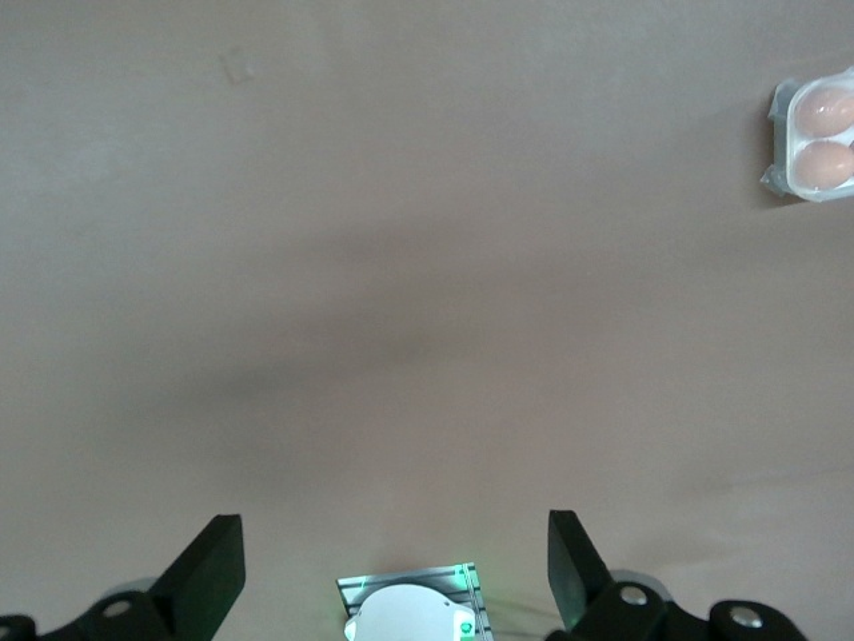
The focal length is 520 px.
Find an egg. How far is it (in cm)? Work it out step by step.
Location: (825, 163)
Endpoints: (823, 142), (823, 188)
Span in the image = 188 - 142 = 46 px
Real span ~ 4.0 cm
Distance from the camera = focal length * real span / span in the image = 520 * 4.0 / 46 = 45.2 cm
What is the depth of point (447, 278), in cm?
54.8
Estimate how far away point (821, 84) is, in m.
0.43
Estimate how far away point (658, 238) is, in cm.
52.2
